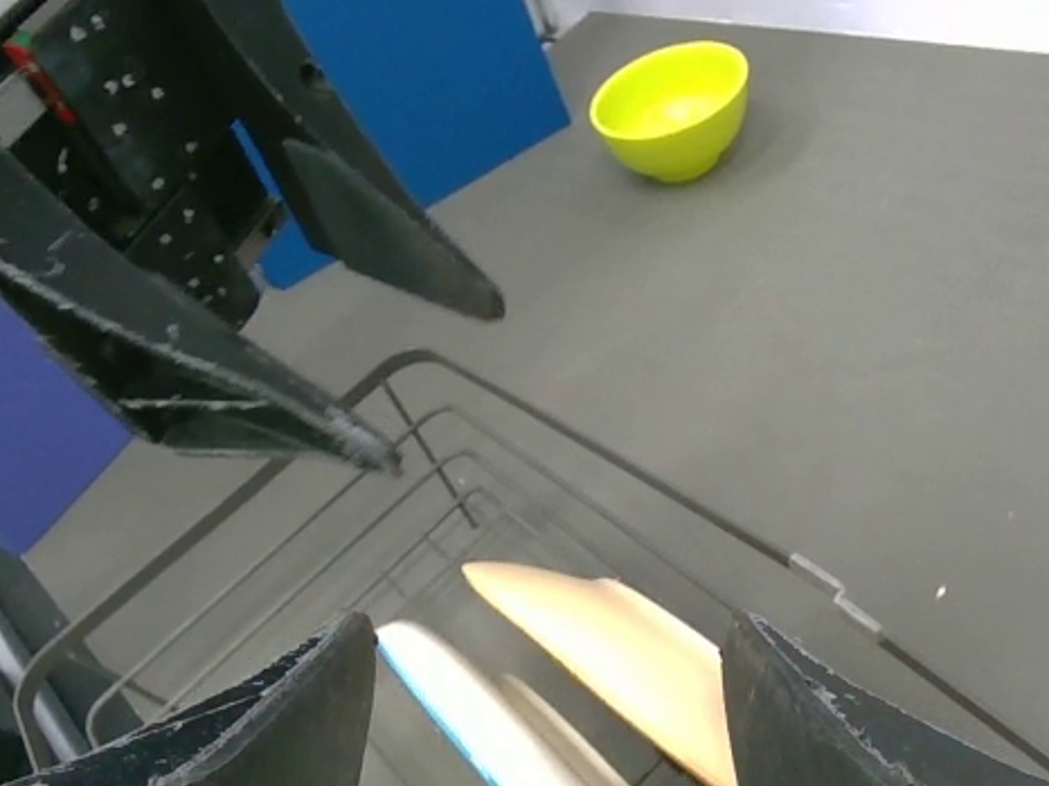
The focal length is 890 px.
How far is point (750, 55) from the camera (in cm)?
70.9
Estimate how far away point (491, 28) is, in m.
0.67
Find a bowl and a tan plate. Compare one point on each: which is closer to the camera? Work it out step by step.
Bowl: pixel (696, 79), depth ≈ 63.8 cm
Tan plate: pixel (647, 663), depth ≈ 21.3 cm
Depths: 21.3 < 63.8
Closer to the camera: tan plate
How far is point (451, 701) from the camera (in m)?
0.21
